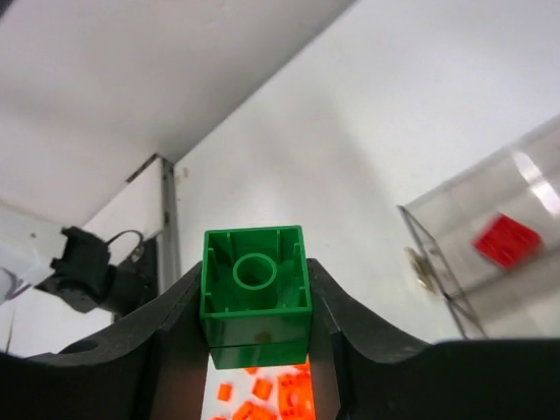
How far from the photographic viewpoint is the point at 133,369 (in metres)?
0.061

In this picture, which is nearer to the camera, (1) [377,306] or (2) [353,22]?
(1) [377,306]

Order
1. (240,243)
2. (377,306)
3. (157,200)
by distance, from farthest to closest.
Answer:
(157,200) → (377,306) → (240,243)

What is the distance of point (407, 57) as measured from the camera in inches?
18.72

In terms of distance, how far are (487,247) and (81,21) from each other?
2.079 ft

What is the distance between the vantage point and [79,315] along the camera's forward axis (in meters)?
0.688

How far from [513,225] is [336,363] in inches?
10.63

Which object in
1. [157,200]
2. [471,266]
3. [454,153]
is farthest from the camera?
[157,200]

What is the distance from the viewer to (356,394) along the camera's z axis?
53mm

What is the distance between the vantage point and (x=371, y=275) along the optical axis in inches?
14.42

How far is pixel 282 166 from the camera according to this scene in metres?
0.527

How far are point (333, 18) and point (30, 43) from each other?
0.490 m

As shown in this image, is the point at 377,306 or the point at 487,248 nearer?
the point at 487,248

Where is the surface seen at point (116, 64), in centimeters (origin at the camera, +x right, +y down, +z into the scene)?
(-27.1, -24.1, 66.3)

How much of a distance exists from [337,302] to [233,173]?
506 millimetres

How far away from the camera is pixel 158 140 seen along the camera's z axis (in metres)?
0.779

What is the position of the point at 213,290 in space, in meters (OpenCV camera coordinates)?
(-0.021, 0.026, 0.129)

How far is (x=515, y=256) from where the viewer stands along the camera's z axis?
11.03 inches

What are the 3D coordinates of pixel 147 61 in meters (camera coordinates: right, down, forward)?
(-0.223, -0.249, 0.672)

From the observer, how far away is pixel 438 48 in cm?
45.0

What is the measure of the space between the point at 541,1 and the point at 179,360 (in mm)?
474

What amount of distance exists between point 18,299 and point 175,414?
1042 mm

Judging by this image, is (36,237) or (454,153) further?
(36,237)
